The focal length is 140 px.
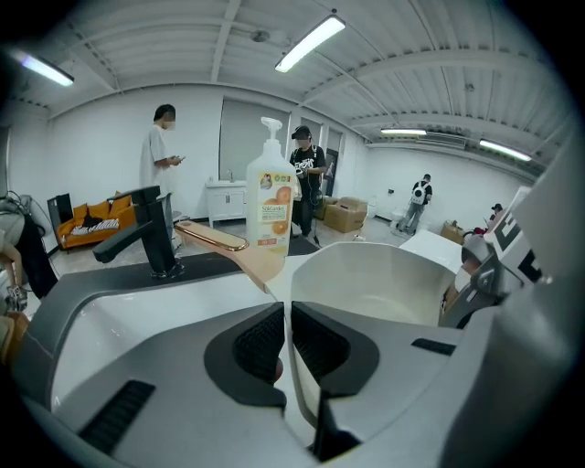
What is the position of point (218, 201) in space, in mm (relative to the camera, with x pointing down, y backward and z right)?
(-544, -2125, -1171)

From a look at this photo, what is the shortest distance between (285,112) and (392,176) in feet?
11.973

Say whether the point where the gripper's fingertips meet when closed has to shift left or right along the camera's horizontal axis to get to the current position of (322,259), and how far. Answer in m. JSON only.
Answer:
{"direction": "right", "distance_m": 0.037}

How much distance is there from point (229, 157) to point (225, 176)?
39.2cm

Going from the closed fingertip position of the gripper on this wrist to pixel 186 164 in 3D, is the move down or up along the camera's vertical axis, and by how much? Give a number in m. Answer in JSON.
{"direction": "up", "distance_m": 1.300}

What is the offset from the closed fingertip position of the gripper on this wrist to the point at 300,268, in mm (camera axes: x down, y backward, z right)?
(-14, -42, 5)

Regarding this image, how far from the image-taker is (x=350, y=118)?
2920mm

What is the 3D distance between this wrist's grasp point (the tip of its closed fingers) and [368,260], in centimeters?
16.1

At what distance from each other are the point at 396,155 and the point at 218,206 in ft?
16.742

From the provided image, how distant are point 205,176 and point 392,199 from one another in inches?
200.31

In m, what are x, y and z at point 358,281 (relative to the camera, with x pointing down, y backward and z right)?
(0.080, -0.207, 0.116)

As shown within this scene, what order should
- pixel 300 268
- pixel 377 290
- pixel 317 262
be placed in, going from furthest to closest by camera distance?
pixel 377 290 > pixel 317 262 > pixel 300 268

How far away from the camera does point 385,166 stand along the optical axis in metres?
3.694

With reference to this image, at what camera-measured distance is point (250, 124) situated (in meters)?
2.306

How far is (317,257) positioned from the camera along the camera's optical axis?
0.175 m

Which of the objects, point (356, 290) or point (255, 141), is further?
point (255, 141)

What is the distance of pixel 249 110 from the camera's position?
2.154 meters

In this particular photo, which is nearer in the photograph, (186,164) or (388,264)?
(388,264)

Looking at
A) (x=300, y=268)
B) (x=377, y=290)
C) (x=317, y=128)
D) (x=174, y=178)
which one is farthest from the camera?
(x=317, y=128)

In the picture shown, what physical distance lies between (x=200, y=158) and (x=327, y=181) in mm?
3376

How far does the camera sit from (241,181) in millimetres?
2579

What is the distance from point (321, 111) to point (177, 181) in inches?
135.77

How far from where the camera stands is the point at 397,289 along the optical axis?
7.30 inches

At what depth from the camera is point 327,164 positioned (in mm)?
3668

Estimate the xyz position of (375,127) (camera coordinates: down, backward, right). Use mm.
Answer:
(-3047, -2950, 2463)

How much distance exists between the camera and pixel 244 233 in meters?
2.203

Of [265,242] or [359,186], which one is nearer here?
[265,242]
